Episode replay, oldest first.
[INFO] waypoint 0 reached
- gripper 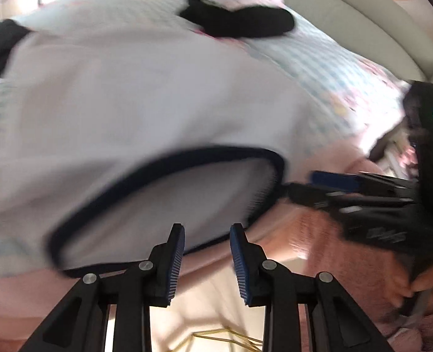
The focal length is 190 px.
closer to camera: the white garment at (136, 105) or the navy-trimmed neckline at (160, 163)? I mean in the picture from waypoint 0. The navy-trimmed neckline
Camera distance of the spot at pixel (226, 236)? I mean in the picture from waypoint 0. 16.0 cm
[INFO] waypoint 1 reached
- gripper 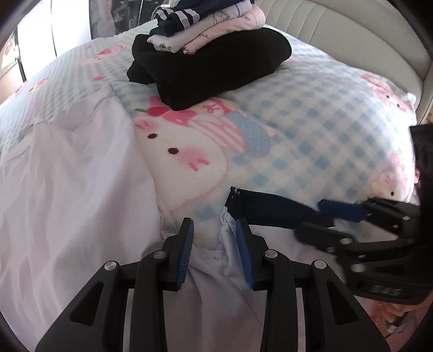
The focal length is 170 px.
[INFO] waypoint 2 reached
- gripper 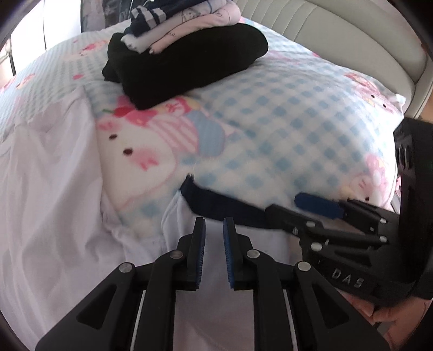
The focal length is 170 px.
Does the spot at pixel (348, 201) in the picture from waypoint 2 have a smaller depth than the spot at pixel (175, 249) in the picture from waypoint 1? No
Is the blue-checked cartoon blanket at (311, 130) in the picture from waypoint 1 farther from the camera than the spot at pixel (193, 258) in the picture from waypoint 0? Yes
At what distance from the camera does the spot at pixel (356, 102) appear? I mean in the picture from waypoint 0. 29.4 cm
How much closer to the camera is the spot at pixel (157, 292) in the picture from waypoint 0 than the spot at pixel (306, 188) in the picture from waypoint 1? 8.7 cm
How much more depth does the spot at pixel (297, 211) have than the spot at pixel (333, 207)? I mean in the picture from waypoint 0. 11.2 cm
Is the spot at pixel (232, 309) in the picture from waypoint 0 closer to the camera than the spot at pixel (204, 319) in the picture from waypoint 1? No
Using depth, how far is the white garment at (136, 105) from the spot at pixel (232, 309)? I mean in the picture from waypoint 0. 64.6 cm
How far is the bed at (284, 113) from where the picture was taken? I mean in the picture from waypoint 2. 19.6 cm
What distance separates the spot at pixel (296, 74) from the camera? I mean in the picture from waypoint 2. 22.6 cm
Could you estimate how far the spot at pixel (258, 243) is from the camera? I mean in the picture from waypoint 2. 12.5 cm
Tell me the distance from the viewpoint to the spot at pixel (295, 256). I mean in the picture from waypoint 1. 11.3 cm
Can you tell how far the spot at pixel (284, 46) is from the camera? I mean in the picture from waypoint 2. 34.2 cm
